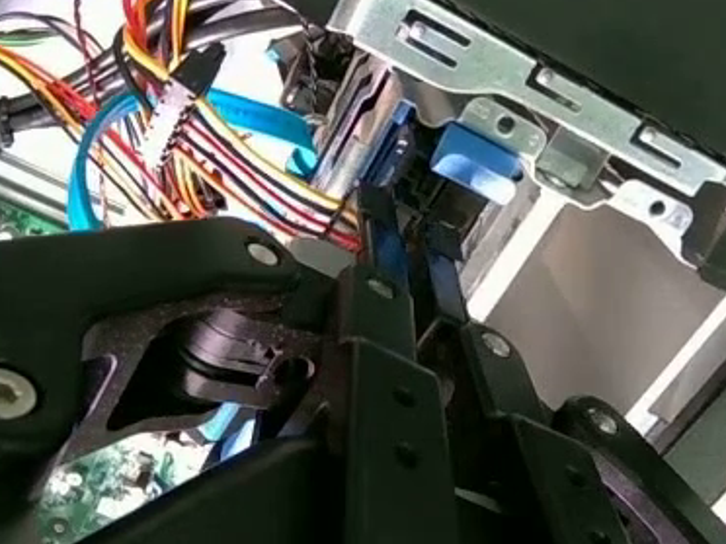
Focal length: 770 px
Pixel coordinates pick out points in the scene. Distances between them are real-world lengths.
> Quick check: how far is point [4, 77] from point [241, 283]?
About 241 mm
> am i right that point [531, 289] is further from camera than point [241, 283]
Yes
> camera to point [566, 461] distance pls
About 96 mm
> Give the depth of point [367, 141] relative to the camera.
About 169 mm
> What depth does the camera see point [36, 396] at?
About 70 mm
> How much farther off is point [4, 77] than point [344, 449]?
About 213 mm
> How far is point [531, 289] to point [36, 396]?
About 254 mm
